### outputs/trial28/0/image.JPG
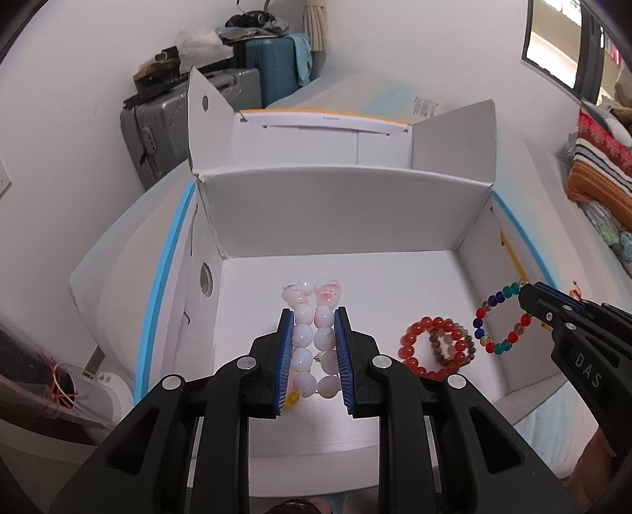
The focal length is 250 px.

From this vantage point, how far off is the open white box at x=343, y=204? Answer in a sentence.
The open white box at x=343, y=204 sits 25 centimetres from the camera.
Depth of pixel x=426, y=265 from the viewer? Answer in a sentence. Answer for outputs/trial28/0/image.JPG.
Pixel x=426, y=265 is at a depth of 30 centimetres.
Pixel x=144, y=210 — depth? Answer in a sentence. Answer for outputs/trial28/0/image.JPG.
The distance from the camera to pixel x=144, y=210 is 37 centimetres.
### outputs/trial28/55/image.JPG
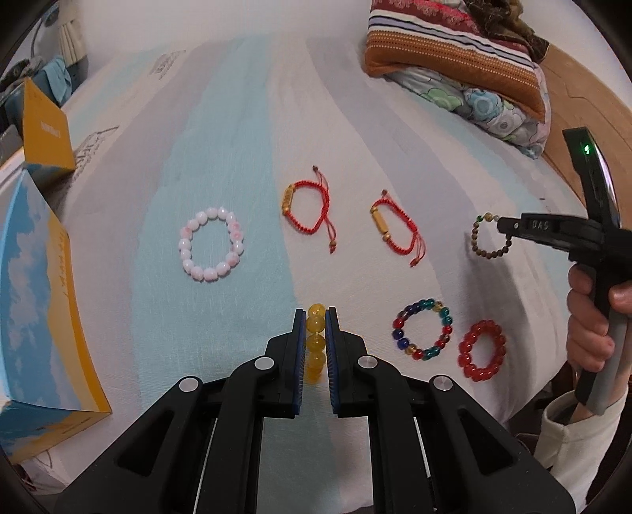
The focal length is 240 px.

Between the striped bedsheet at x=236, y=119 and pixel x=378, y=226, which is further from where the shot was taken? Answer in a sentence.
Between pixel x=378, y=226 and the striped bedsheet at x=236, y=119, the object deeper in the scene is the striped bedsheet at x=236, y=119.
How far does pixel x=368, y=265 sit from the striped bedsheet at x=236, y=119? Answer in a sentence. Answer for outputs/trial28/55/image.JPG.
Measured in 3D, the distance from the striped bedsheet at x=236, y=119 to pixel x=368, y=265 is 33 centimetres.
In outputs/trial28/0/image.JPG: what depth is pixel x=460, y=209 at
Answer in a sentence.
Looking through the camera, pixel x=460, y=209 is about 26 centimetres away.
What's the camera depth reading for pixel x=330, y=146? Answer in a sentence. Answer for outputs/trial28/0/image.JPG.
The distance from the camera to pixel x=330, y=146 comes out to 41 centimetres.
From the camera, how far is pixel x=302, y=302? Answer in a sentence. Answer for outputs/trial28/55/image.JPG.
The camera sees pixel x=302, y=302 at a depth of 20 centimetres.
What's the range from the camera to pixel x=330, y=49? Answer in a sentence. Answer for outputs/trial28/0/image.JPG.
Relative to the camera, pixel x=330, y=49 sits at a depth of 91 centimetres.
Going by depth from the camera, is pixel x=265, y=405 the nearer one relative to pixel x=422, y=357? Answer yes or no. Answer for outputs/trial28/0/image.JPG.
yes
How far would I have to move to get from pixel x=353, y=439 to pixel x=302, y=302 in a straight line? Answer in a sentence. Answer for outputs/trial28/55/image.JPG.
Between pixel x=353, y=439 and pixel x=302, y=302, the distance is 12 centimetres.
